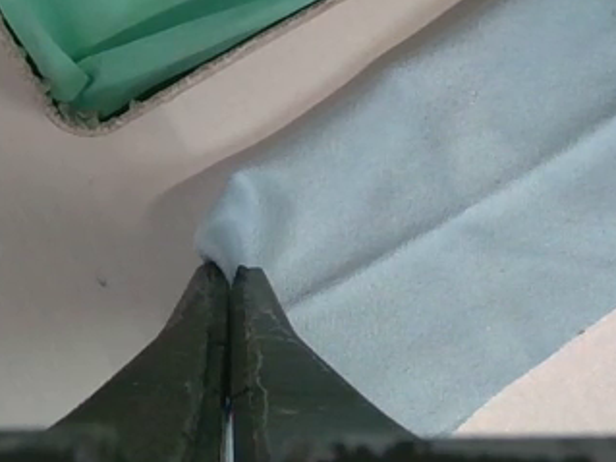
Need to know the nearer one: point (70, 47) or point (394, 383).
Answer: point (70, 47)
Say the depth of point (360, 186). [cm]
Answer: 15.9
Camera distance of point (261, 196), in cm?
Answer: 15.2
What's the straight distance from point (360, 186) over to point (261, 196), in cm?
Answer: 1.9
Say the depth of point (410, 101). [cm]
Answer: 15.9
